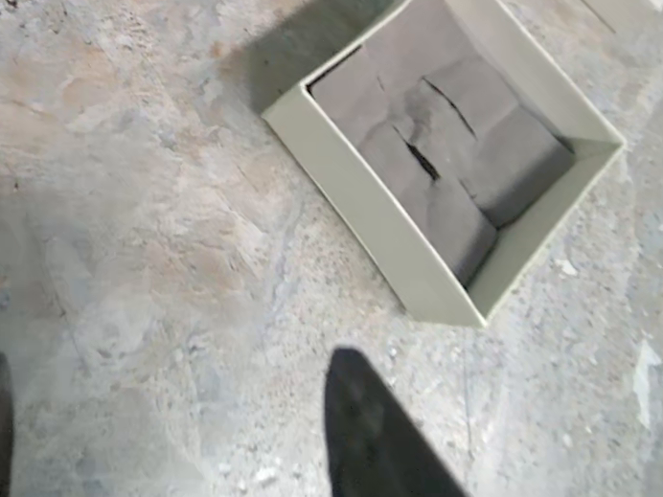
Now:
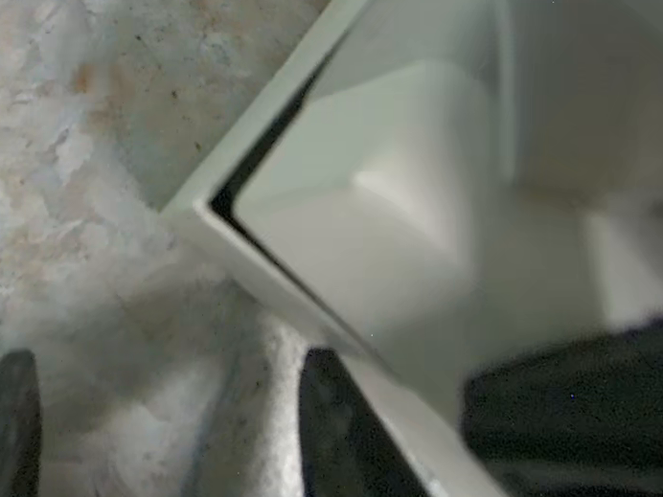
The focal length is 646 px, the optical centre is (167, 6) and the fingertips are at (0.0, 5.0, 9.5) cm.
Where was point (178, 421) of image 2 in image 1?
[272, 234]
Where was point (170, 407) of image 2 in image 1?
[268, 226]
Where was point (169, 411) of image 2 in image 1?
[267, 228]
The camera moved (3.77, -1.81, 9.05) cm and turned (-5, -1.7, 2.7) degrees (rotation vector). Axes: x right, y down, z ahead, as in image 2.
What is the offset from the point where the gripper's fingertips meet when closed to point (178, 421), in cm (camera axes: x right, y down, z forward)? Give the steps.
Same point in image 1: (272, 234)
Lens distortion: small
Corrected for the turn = (272, 234) rotated by (5, 1.7, -2.7) degrees = (298, 168)
Parallax in y = 168 - 421 = -253 px
Pixels from centre = 168 - 6 = 162 px
Depth = (focal length × move down - pixels from centre × move ahead) / parallax = (646 × (-1.81) - 162 × 9.05) / (-253) = (-1169.26 - 1466.1) / (-253) = -2635.36 / (-253) = 10.4 cm
Right of the camera ≈ 0.2 cm
Down from the camera ≈ 6.3 cm
Offset = (right, down, depth) - fingertips = (0.2, 6.3, 10.4) - (0.0, 5.0, 9.5) = (0.2, 1.3, 0.9) cm
Between the fingers? maybe
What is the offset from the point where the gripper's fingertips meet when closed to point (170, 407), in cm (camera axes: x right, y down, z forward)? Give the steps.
Same point in image 1: (268, 226)
Lens distortion: small
Corrected for the turn = (268, 226) rotated by (5, 1.7, -2.7) degrees = (294, 160)
Parallax in y = 160 - 407 = -247 px
Pixels from centre = 160 - 6 = 154 px
Depth = (focal length × move down - pixels from centre × move ahead) / parallax = (646 × (-1.81) - 154 × 9.05) / (-247) = (-1169.26 - 1393.7) / (-247) = -2562.96 / (-247) = 10.4 cm
Right of the camera ≈ 0.1 cm
Down from the camera ≈ 6.0 cm
Offset = (right, down, depth) - fingertips = (0.1, 6.0, 10.4) - (0.0, 5.0, 9.5) = (0.1, 1.0, 0.9) cm
Between the fingers? maybe
